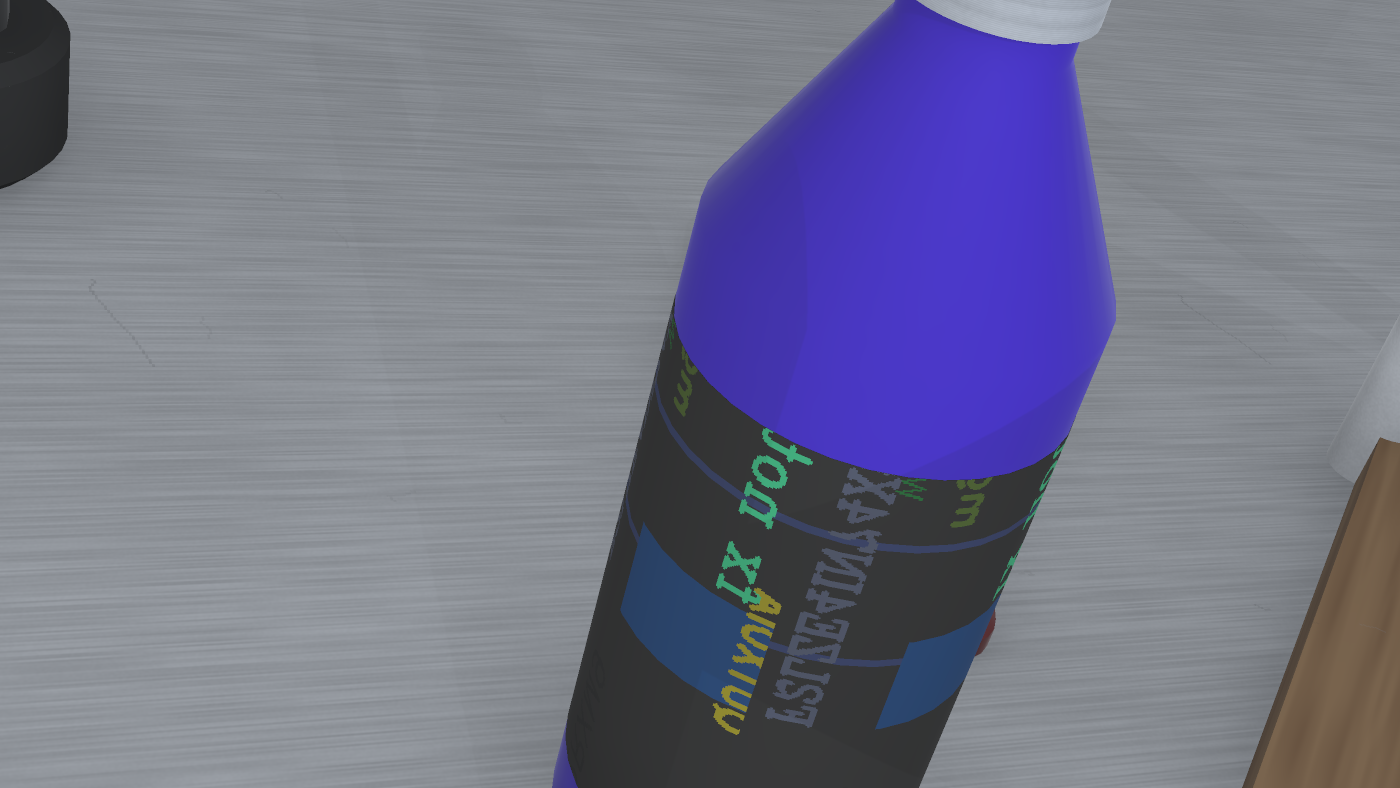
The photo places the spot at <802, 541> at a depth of 11 inches.
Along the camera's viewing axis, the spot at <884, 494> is 10 inches out.
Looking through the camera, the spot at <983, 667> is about 16 inches away.
